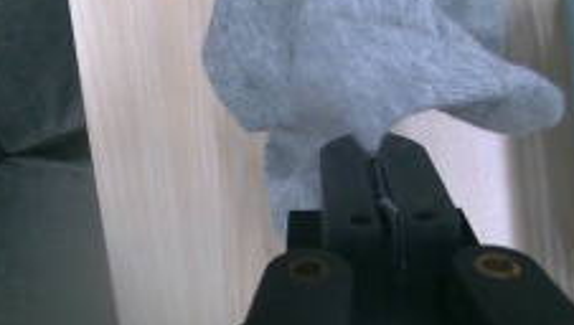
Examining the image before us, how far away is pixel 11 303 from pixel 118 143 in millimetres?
165

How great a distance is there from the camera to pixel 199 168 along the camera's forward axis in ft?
0.800

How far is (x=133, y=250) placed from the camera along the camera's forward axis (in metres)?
0.250

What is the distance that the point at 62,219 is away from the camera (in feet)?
1.201

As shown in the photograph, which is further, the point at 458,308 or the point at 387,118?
the point at 387,118

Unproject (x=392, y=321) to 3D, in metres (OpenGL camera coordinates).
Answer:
(0.016, -0.023, -0.081)

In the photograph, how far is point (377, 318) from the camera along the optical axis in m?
0.081

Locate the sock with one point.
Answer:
(367,49)

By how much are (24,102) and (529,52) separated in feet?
1.018

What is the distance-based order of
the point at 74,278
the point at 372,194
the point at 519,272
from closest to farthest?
the point at 519,272
the point at 372,194
the point at 74,278

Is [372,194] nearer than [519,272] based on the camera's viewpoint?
No

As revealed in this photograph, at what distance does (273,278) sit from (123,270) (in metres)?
0.197

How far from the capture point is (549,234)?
225 mm

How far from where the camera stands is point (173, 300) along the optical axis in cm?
24.9

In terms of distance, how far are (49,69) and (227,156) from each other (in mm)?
181

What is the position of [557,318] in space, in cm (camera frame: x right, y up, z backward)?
(3.0, -1.7, -6.0)

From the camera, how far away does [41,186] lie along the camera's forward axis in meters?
0.381

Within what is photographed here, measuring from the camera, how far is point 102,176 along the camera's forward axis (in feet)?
0.821
